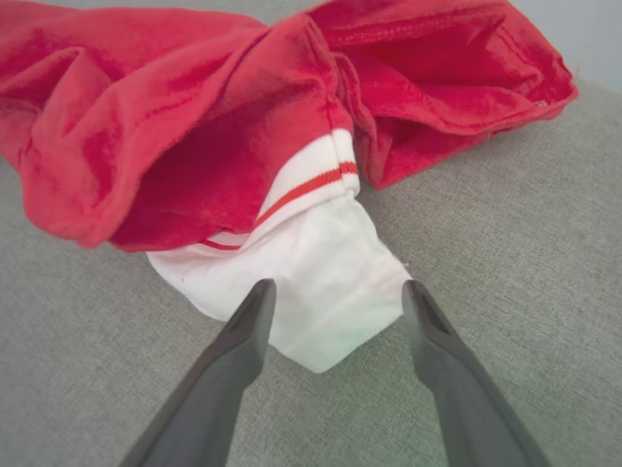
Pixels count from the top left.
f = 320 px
<question>Need the camera-distance difference: the white sleeve near (322,259) minus pixel (427,354). Round it. Spell it out.</question>
<answer>two centimetres</answer>
<question>Roughly how far is pixel (327,406) from the white sleeve near (322,259) in the actual scene? Round it. Spell it out.</question>
<answer>seven centimetres</answer>
<question>I want to know how far pixel (327,406) is from the camera. Round it. Spell it out.</question>
<answer>fourteen centimetres</answer>
<question>Checking: how far is pixel (472,159) from pixel (178,403)? Round it. Spell it out.</question>
<answer>nineteen centimetres</answer>
<question>Am I right that pixel (178,403) is closer to the camera than pixel (539,143), or not?</question>
<answer>yes</answer>
<question>Compare the depth of pixel (472,159) and pixel (178,35). Which is farther?</question>
<answer>pixel (472,159)</answer>
